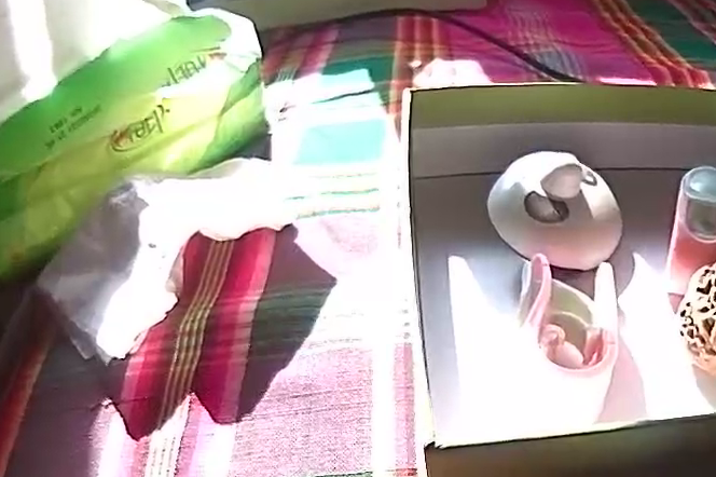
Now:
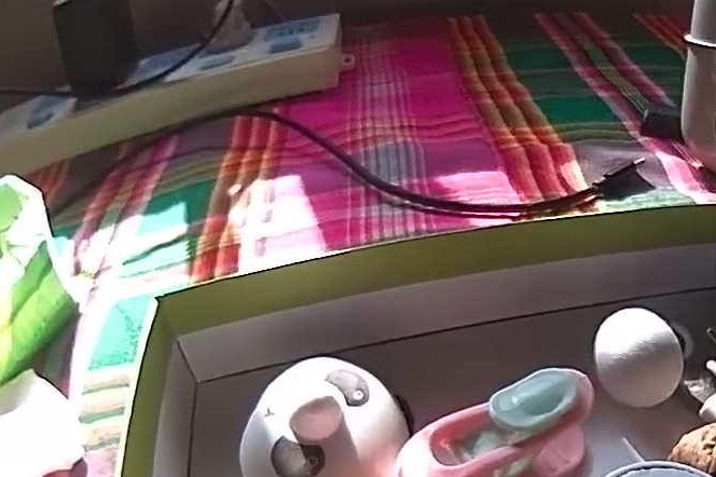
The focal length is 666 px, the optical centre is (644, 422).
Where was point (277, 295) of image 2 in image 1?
[506, 109]
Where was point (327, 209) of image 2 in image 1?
hidden
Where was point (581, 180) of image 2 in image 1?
hidden
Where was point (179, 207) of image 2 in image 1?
[361, 71]
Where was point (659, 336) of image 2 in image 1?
out of view
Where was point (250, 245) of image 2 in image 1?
hidden
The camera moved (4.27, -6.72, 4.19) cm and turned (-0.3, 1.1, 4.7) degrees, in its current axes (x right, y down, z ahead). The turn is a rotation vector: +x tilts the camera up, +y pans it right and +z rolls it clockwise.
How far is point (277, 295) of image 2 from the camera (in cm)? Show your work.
Match in image 1: (506, 109)
Lens distortion: too large to triangulate
Depth by eye ≈ 15.8 cm
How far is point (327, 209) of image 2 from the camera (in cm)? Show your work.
Match in image 1: hidden, so can't triangulate
Depth by eye ≈ 22.8 cm
